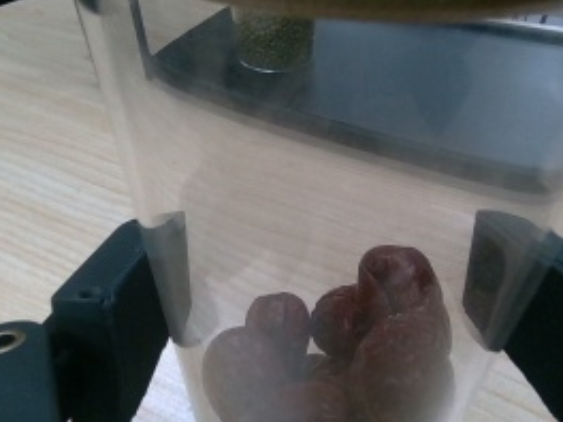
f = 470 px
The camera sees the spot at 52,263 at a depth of 7.9 inches.
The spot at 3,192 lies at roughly 9.3 inches from the camera.
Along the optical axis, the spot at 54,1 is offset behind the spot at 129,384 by 15.2 inches.
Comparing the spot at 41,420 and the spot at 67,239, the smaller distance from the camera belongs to the spot at 41,420.
